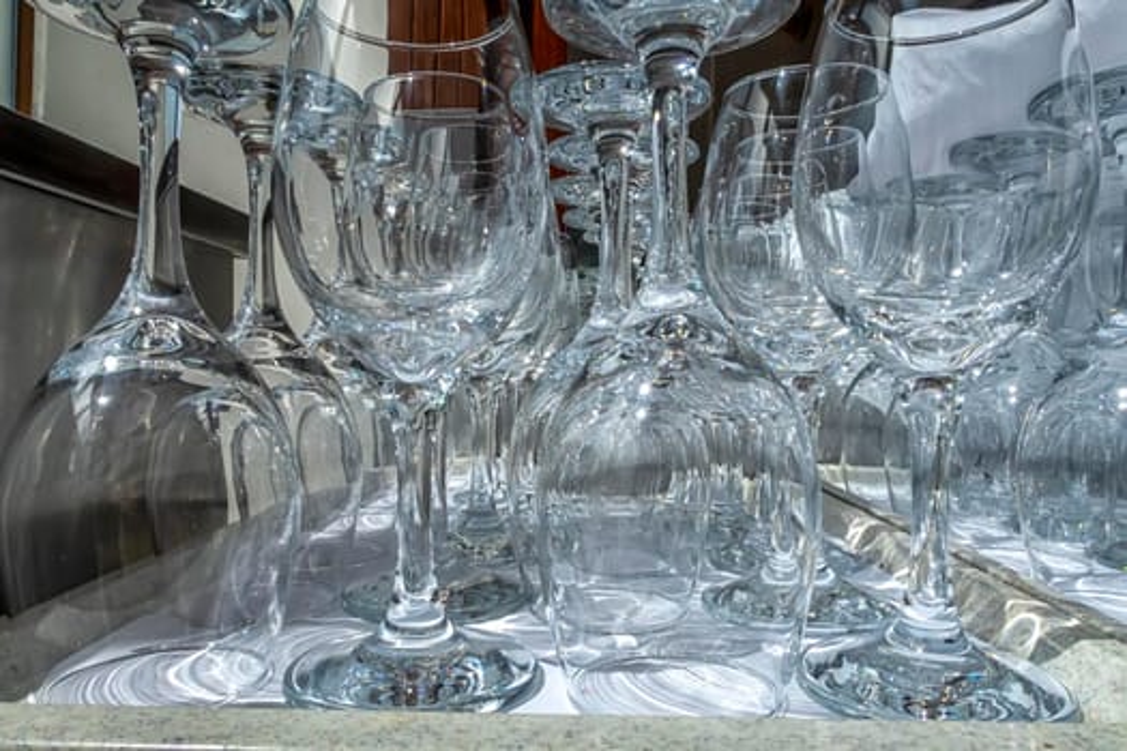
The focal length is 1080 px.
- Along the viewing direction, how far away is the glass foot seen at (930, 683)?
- 276 millimetres.
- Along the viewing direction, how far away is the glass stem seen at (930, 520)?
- 301 millimetres.
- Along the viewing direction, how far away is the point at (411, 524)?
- 305 millimetres.
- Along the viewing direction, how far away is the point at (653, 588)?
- 327 millimetres.
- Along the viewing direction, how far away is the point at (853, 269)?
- 304 millimetres.
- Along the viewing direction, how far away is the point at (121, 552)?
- 301 millimetres.
